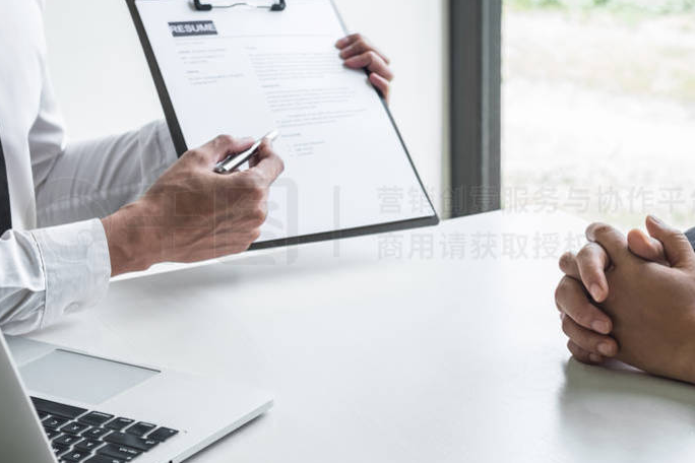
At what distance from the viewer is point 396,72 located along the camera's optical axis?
2.44 meters

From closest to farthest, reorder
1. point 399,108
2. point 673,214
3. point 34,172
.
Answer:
point 34,172, point 399,108, point 673,214

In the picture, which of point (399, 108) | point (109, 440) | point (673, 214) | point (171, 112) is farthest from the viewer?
point (673, 214)

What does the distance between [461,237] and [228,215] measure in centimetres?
39

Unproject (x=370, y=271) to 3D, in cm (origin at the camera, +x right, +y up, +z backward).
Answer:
(3, -6, -122)

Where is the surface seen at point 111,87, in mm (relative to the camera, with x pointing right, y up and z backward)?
(-510, 311, -1923)

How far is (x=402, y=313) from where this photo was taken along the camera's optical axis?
105 centimetres

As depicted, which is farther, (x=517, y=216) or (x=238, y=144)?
(x=517, y=216)

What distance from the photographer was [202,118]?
125 cm

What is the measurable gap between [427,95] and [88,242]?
5.25ft

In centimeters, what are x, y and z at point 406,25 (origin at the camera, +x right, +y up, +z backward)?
(17, 57, -244)

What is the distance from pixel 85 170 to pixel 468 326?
771 millimetres

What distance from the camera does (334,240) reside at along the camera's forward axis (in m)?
1.35

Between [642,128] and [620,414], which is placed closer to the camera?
[620,414]

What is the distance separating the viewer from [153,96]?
2.01 metres

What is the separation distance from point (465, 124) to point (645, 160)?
5.04 feet

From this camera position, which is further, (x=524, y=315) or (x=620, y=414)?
(x=524, y=315)

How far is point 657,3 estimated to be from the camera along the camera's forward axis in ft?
12.4

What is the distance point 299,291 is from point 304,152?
0.82ft

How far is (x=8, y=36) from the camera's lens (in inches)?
52.6

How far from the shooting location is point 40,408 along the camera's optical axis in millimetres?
760

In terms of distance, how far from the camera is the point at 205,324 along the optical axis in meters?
1.05

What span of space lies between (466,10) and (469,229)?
1.27 meters
